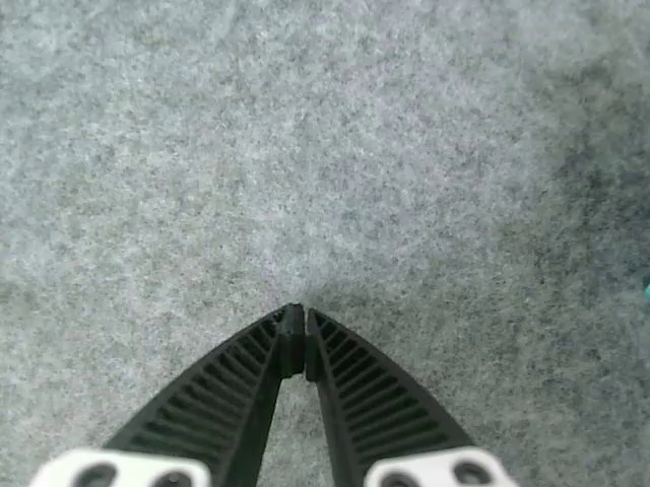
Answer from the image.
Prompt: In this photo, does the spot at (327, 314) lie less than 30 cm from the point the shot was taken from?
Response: yes

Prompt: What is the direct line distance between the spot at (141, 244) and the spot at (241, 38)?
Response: My estimate is 6.8 cm.

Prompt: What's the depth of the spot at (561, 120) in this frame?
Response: About 13.6 cm from the camera.

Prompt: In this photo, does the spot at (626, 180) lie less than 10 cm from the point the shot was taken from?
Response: no

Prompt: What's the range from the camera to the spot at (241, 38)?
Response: It's roughly 13.8 cm from the lens.

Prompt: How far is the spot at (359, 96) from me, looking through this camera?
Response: Roughly 13.7 cm.

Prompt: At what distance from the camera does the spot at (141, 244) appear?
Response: 13.5 cm.

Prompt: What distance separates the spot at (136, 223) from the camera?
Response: About 13.5 cm from the camera.

